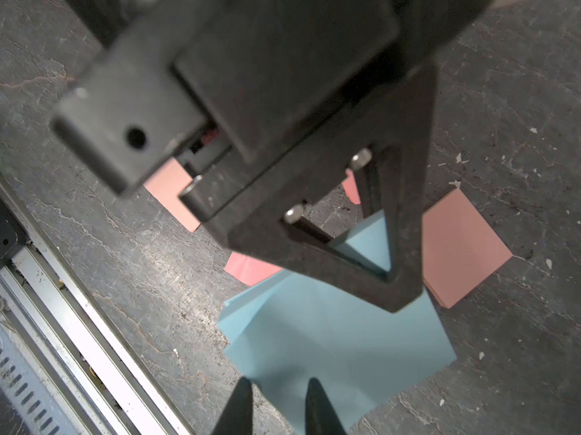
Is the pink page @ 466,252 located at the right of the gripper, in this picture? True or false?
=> true
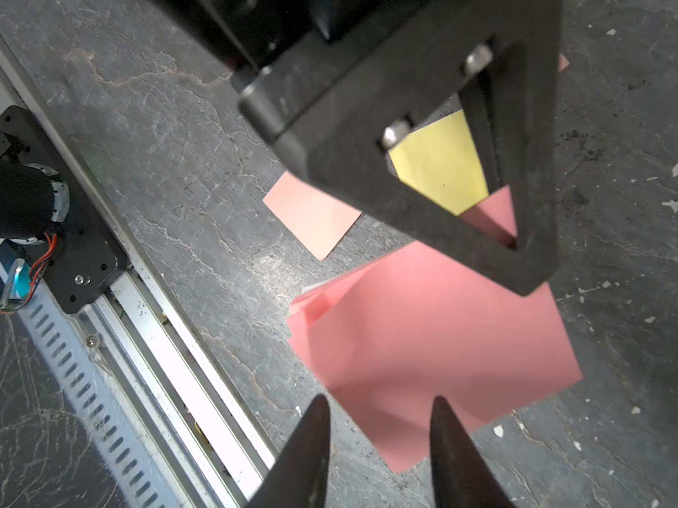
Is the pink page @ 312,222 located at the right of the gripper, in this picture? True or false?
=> false
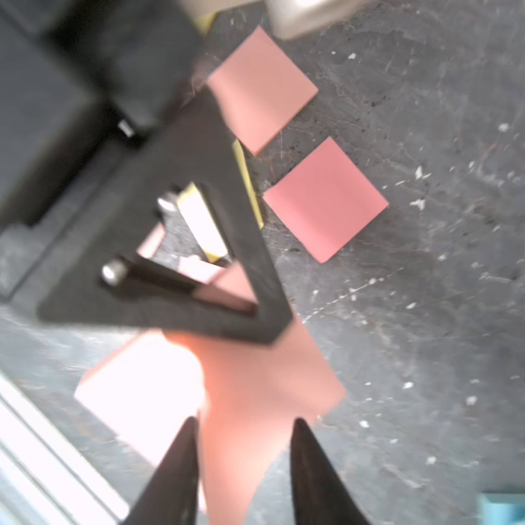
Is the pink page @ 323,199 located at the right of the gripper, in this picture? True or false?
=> true
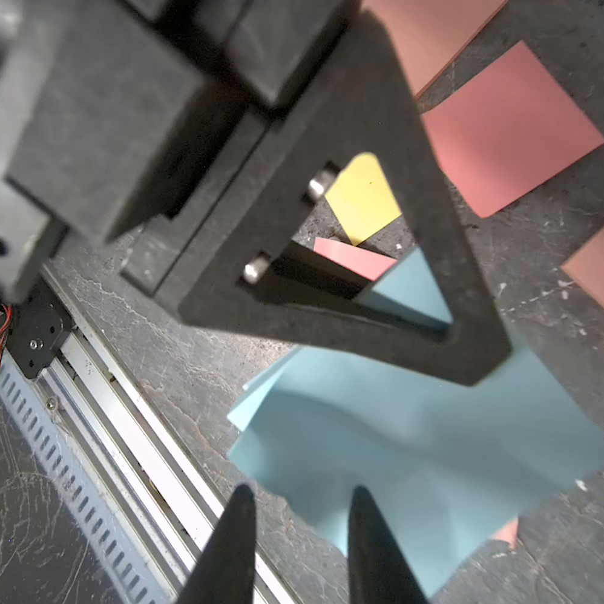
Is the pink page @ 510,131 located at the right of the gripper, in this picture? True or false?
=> true
